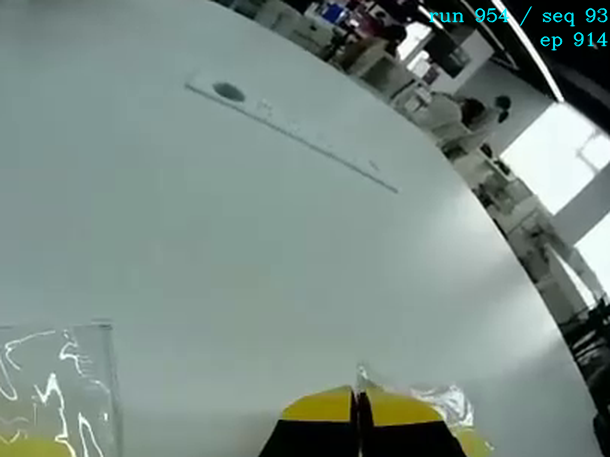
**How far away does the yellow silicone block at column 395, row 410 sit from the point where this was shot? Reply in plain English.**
78 mm from the camera.

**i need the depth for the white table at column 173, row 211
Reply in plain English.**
Close to 173 mm.

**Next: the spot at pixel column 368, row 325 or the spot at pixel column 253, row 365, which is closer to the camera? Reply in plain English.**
Should be the spot at pixel column 253, row 365.

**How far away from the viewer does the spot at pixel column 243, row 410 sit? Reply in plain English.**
Estimated at 117 mm.

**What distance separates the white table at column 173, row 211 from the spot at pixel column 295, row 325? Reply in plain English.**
I get 94 mm.

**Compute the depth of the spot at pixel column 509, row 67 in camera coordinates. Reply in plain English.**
The camera is 4988 mm from the spot at pixel column 509, row 67.

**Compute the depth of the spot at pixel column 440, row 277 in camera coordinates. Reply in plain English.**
The depth is 307 mm.

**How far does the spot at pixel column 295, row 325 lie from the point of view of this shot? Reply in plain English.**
About 166 mm from the camera.

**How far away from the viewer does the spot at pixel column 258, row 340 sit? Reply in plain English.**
Maybe 147 mm.

